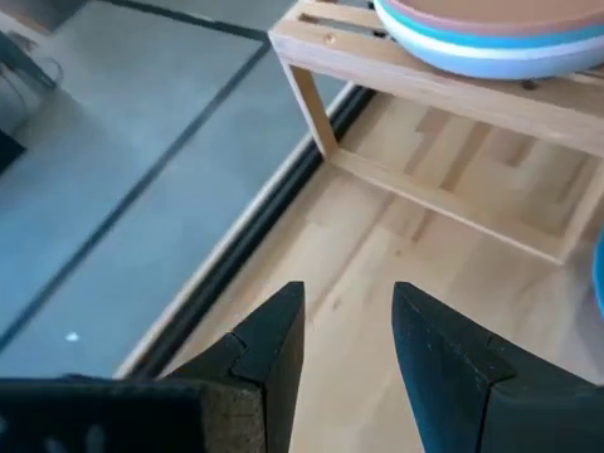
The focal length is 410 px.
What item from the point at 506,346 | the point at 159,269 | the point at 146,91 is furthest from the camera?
the point at 146,91

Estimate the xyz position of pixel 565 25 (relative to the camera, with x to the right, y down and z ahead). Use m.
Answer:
(0.119, -0.091, 0.179)

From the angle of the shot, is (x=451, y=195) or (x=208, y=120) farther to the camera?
(x=208, y=120)

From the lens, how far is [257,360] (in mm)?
64

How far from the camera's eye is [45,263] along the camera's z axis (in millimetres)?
1811

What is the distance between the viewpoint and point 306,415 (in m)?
0.332

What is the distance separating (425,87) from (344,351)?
0.220 m

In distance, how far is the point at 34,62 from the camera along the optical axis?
2.844 m

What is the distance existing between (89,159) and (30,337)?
911 millimetres

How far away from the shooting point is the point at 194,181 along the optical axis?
177.1 centimetres

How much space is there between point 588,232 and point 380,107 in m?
0.250

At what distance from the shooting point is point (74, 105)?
241.6cm

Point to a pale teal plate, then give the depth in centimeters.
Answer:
(502,50), 19.9 centimeters

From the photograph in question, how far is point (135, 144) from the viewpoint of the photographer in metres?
2.045

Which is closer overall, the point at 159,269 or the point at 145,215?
the point at 159,269

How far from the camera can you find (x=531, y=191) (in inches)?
14.33

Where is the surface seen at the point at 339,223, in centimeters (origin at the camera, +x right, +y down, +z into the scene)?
(3.8, -0.3, 41.3)

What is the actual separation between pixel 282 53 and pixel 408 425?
30.7cm
